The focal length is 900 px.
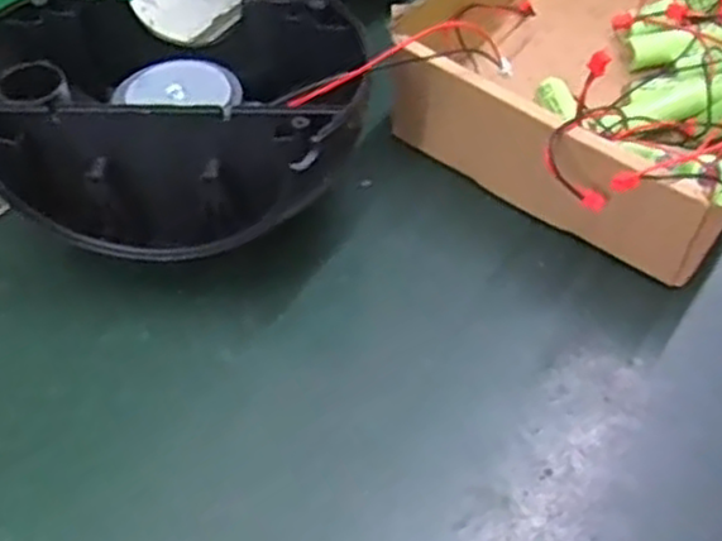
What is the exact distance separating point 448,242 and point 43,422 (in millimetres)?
152

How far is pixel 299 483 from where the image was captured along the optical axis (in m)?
0.289

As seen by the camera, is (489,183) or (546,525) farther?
(489,183)

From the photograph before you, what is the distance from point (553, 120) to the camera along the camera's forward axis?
302 mm

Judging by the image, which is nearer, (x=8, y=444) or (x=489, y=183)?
(x=8, y=444)

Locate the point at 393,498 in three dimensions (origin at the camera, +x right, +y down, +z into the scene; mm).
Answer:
(11, 71, 285)

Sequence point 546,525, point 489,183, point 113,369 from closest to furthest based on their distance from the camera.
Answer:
point 546,525, point 113,369, point 489,183

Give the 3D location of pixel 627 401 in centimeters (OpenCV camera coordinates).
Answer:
(9.2, 4.5, 30.4)

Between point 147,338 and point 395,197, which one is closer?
point 147,338

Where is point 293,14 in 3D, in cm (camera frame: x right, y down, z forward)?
(-2.4, -9.2, 32.6)

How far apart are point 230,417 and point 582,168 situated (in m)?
0.145

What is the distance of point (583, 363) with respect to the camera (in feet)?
1.025

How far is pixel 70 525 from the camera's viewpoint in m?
0.283

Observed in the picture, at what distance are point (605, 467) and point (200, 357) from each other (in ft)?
0.461

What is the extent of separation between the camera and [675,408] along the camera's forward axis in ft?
0.995

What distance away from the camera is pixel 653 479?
290mm

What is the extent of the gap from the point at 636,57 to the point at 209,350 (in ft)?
0.722

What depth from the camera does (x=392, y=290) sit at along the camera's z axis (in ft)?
1.080

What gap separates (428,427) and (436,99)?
12.1 centimetres

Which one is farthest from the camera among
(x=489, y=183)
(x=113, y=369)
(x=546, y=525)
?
(x=489, y=183)

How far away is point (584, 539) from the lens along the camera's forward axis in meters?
0.279

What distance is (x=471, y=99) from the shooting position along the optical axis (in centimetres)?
32.1

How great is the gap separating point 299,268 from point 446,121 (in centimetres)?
7.8
